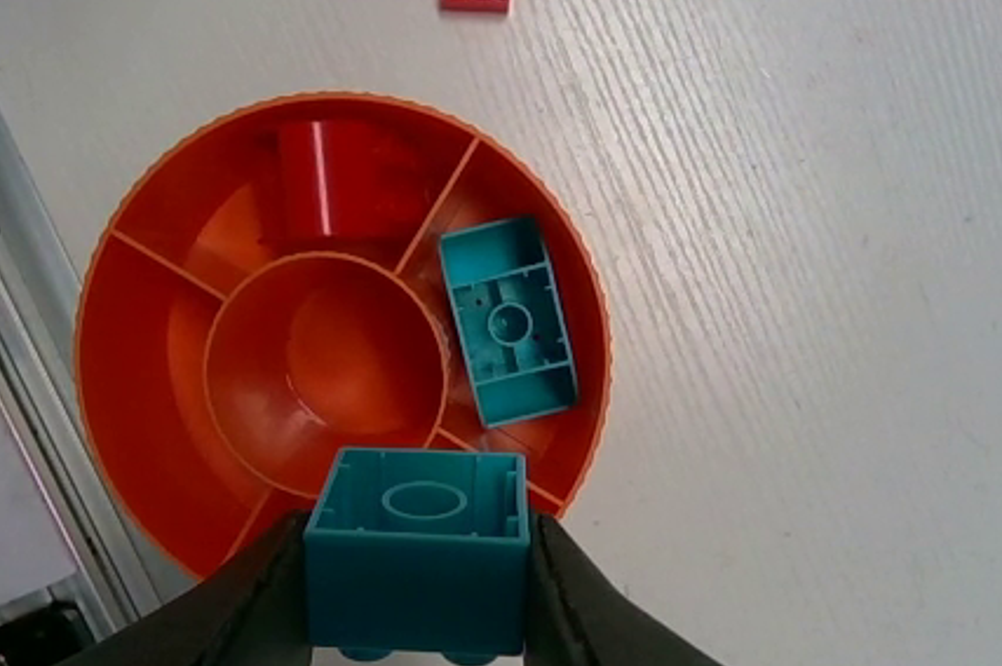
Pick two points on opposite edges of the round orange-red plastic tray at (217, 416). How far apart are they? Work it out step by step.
True size: about 14.5 cm
Edges: (77, 366), (594, 274)
Size in pixels = sqrt((594 - 77)^2 + (366 - 274)^2) = 525 px
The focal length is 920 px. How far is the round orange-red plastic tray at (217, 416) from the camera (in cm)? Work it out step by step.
Distance = focal length * true size / size in pixels = 920 * 14.5 / 525 = 25.4 cm
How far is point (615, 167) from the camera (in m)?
0.335
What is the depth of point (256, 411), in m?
0.267
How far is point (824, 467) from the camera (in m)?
0.350
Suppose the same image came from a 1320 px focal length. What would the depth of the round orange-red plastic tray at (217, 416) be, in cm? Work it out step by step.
Distance = focal length * true size / size in pixels = 1320 * 14.5 / 525 = 36.5 cm
